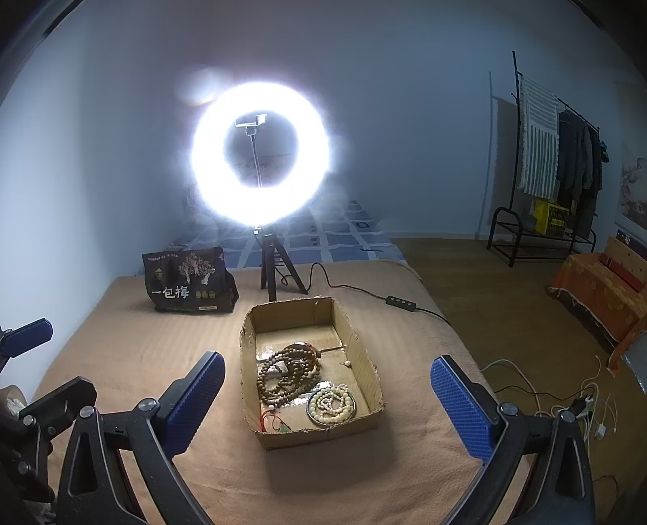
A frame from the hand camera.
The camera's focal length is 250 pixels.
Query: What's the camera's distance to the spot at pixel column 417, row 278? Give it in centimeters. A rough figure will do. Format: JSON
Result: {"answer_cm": 69}
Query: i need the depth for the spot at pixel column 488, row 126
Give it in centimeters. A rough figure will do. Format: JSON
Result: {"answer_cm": 142}
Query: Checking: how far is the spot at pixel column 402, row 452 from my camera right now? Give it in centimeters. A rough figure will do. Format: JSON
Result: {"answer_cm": 26}
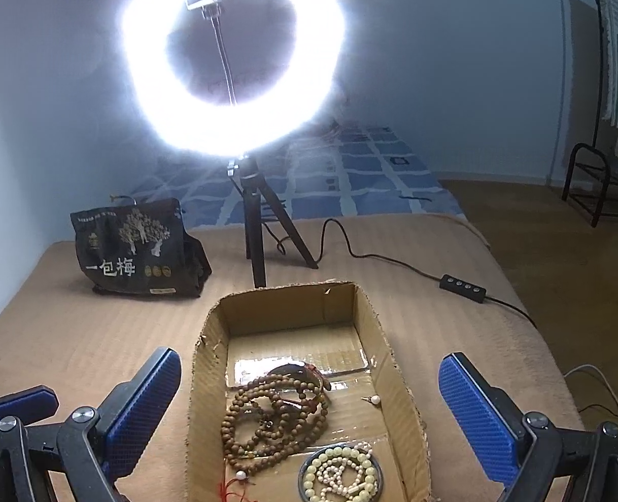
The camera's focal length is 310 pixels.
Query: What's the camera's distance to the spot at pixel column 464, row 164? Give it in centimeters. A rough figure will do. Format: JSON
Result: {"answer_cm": 161}
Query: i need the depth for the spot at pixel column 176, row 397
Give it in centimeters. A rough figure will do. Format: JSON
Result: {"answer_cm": 30}
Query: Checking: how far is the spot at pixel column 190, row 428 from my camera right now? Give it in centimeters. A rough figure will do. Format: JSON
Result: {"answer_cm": 21}
